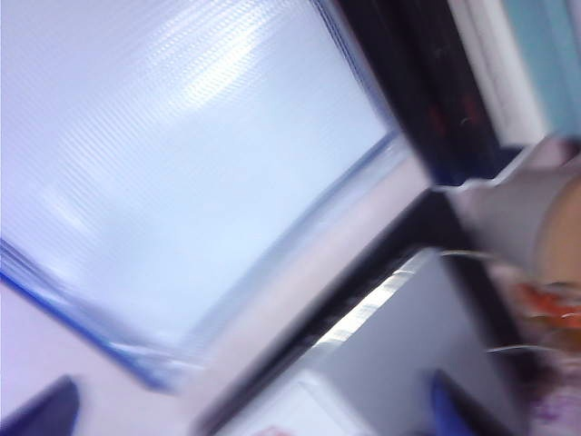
Would you say the spot at pixel (501, 244) or the spot at pixel (259, 177) is farther from the camera? Return JSON.

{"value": "spot at pixel (501, 244)"}

Is the spot at pixel (501, 254) farther from the camera than the spot at pixel (268, 55)? Return JSON.

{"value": true}

The spot at pixel (201, 336) — depth, in centimetres? Return JSON.

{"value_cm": 27.5}

what's the real distance the spot at pixel (268, 55) to the spot at pixel (201, 336)
Report lengths in centimetres. Return JSON.

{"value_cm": 18.3}

